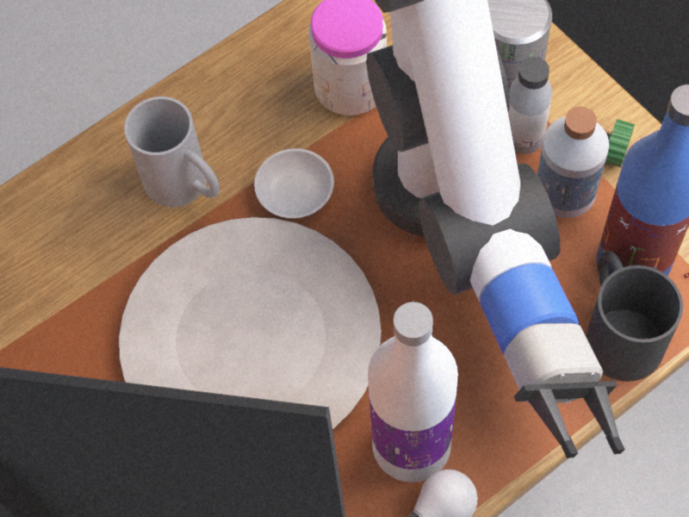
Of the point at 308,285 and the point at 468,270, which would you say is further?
the point at 308,285

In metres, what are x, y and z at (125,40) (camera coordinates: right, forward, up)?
(-0.393, 2.399, 0.390)

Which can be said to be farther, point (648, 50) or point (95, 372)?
point (648, 50)

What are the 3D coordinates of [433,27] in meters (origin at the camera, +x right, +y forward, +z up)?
(0.074, 1.110, 0.192)

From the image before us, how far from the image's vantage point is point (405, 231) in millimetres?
1400

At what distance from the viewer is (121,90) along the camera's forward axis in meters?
2.352

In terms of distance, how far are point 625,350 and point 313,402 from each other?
0.999 ft

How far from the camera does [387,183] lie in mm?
1385

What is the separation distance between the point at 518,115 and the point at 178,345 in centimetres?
41.8

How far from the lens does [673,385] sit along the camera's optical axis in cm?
206.9

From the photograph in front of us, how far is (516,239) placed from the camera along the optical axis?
1.226 metres

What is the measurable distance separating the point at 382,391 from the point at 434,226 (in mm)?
206

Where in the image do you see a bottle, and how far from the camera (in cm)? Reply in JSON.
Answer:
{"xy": [653, 195], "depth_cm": 118.6}

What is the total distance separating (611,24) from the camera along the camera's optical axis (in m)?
1.792

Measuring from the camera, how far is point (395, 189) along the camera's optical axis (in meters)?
1.382

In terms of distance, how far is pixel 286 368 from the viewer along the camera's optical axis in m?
1.333

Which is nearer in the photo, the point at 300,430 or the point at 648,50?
the point at 300,430

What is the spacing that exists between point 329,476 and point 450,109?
37.7 cm
